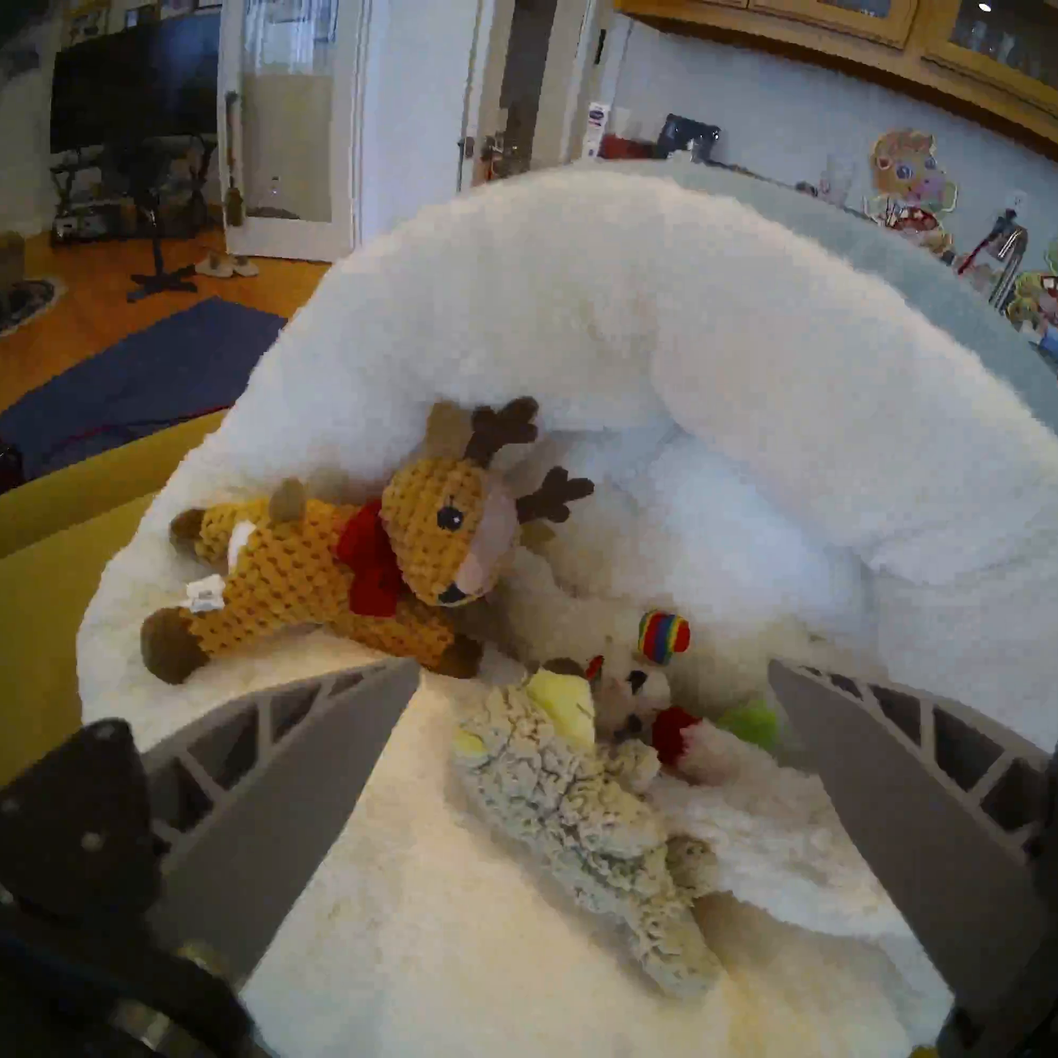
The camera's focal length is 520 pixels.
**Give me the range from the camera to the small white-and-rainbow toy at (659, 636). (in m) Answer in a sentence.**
The distance from the camera to the small white-and-rainbow toy at (659, 636) is 0.308 meters.

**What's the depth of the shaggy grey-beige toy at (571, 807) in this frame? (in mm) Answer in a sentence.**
The depth of the shaggy grey-beige toy at (571, 807) is 180 millimeters.

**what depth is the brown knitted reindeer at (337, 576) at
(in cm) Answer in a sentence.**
In camera coordinates, the brown knitted reindeer at (337, 576) has a depth of 22.3 centimeters.

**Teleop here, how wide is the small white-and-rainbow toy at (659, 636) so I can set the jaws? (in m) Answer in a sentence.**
The true width of the small white-and-rainbow toy at (659, 636) is 0.032 meters.

